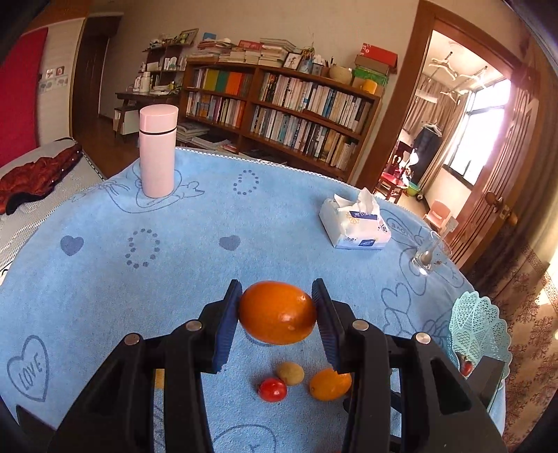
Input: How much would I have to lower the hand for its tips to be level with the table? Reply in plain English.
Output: The fingertips are 0.117m off the table.
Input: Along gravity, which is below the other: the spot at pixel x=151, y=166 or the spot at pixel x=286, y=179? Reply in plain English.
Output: Of the spot at pixel x=151, y=166 and the spot at pixel x=286, y=179, the spot at pixel x=286, y=179 is lower.
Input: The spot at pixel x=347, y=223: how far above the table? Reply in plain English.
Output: Measured up from the table, the spot at pixel x=347, y=223 is at 0.041m.
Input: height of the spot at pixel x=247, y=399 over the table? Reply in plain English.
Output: The spot at pixel x=247, y=399 is 0.000m above the table.
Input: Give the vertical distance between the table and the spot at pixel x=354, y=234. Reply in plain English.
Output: Measured up from the table, the spot at pixel x=354, y=234 is at 0.033m.
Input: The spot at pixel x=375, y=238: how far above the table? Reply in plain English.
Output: Relative to the table, the height of the spot at pixel x=375, y=238 is 0.027m.
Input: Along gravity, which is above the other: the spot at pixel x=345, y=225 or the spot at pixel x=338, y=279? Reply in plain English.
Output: Of the spot at pixel x=345, y=225 and the spot at pixel x=338, y=279, the spot at pixel x=345, y=225 is higher.
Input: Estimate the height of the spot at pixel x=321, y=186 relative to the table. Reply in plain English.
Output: The spot at pixel x=321, y=186 is 0.022m above the table.
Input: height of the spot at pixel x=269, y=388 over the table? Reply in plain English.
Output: Measured up from the table, the spot at pixel x=269, y=388 is at 0.019m.
